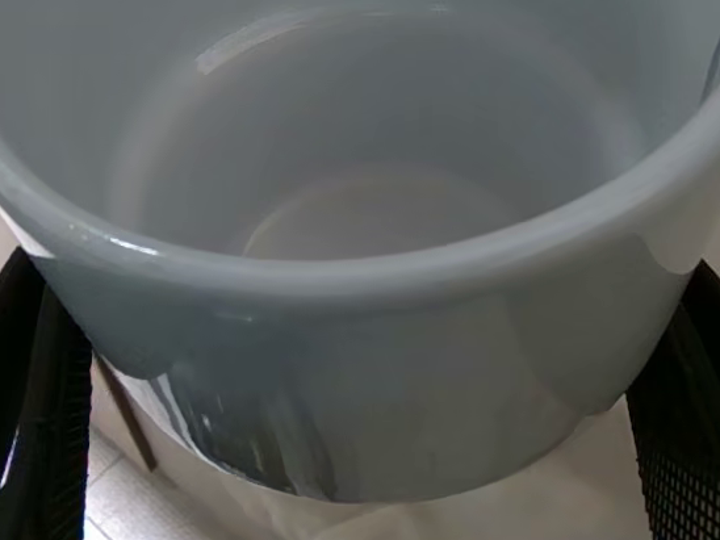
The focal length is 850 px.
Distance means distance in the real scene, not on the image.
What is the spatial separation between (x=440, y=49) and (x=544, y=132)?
2.1cm

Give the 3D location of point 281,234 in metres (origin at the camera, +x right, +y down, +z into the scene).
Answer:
(-0.013, -0.006, 0.136)

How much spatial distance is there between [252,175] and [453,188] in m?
0.03

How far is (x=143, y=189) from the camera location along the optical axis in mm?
122

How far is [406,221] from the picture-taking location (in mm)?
136

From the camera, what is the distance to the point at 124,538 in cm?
127.0

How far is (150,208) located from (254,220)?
0.73 inches

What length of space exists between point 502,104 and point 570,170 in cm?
1.5

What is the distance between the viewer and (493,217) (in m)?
0.13

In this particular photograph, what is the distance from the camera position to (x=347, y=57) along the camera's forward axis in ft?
0.44

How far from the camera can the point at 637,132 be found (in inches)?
4.56

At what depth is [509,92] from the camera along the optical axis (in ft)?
0.43

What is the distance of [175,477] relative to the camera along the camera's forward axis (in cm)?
123.5

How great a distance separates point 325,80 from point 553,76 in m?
0.04

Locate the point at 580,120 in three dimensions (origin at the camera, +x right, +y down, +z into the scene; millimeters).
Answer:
(31, -21, 124)

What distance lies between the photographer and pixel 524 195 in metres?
0.13

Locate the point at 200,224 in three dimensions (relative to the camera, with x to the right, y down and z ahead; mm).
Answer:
(-25, -7, 130)

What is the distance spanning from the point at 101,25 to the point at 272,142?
0.03m
